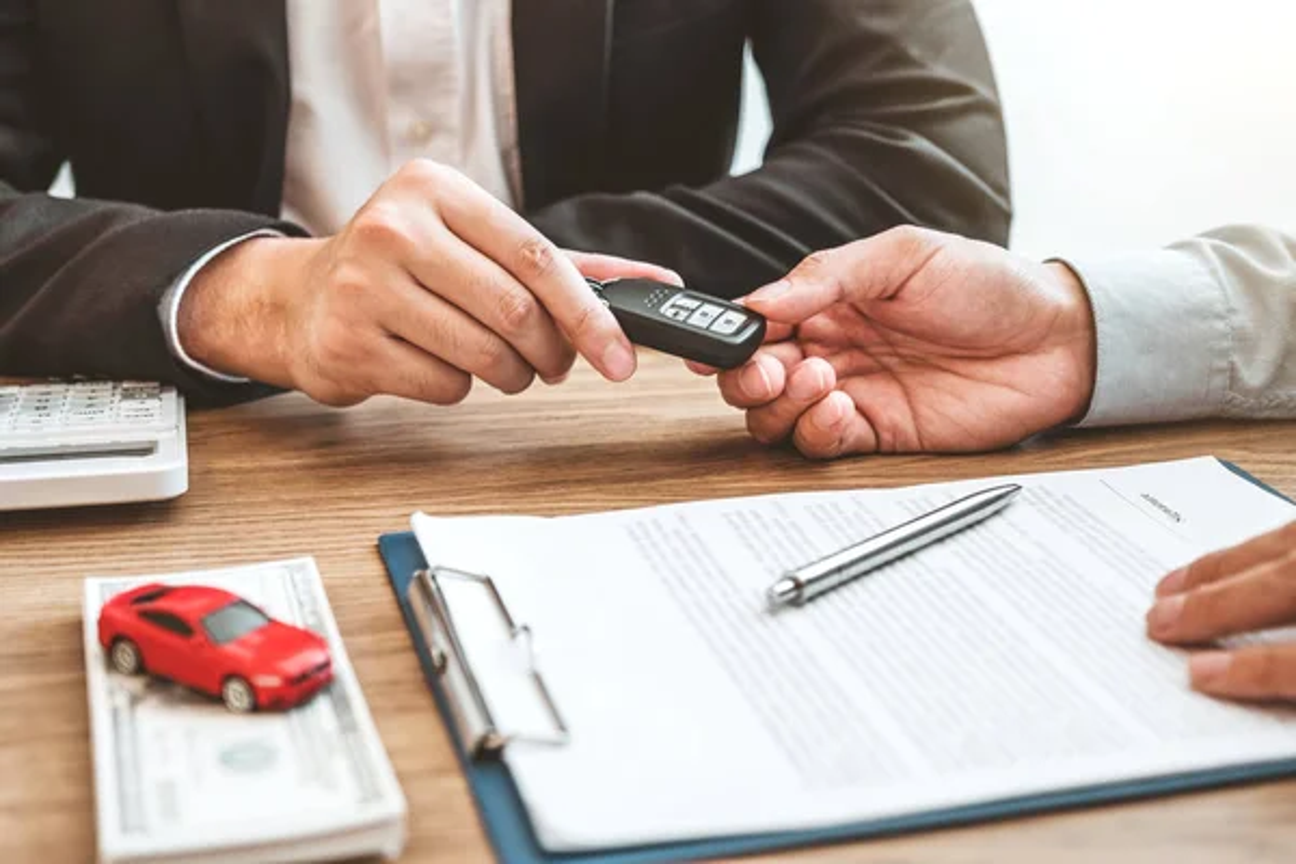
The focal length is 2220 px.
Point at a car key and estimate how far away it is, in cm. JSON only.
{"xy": [683, 320], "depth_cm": 94.0}
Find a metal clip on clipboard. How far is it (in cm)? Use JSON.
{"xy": [463, 670], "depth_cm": 76.1}
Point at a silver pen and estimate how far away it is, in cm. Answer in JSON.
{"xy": [886, 547], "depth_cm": 84.9}
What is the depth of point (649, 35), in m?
1.283
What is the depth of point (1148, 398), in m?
1.015
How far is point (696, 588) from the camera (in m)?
0.831
